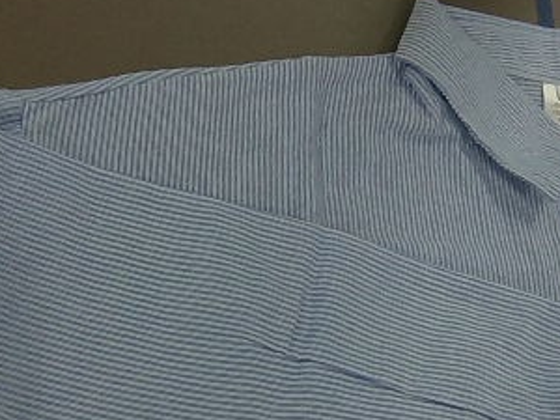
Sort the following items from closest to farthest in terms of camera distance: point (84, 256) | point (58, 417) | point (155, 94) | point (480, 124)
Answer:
point (58, 417) → point (84, 256) → point (155, 94) → point (480, 124)

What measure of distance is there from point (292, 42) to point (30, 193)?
0.467 ft

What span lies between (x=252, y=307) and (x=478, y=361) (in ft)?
0.33

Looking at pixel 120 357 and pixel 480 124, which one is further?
pixel 480 124

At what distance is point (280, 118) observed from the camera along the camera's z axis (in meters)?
0.39

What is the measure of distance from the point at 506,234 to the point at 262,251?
0.393 ft

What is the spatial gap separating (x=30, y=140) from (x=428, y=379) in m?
0.19

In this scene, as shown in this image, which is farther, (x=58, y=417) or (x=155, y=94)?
(x=155, y=94)

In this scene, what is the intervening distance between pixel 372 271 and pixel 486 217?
69 millimetres

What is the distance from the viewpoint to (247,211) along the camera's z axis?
0.37 metres

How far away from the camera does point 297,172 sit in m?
0.38

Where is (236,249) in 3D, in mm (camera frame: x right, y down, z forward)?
(-18, 16, 359)

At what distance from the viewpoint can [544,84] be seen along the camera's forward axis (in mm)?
444

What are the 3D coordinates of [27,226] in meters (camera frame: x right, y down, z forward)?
(-0.096, 0.007, 0.339)

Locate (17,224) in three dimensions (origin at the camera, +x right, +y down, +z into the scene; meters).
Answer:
(-0.099, 0.006, 0.338)

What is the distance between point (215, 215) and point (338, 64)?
0.332 ft

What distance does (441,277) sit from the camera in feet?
1.24

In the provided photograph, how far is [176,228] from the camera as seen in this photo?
1.170ft

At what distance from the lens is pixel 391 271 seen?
0.37m

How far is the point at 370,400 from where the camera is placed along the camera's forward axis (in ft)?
1.14

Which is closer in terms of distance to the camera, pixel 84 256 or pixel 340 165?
pixel 84 256

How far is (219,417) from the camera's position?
32.9 centimetres

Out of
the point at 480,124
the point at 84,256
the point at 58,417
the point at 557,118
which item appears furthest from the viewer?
the point at 557,118
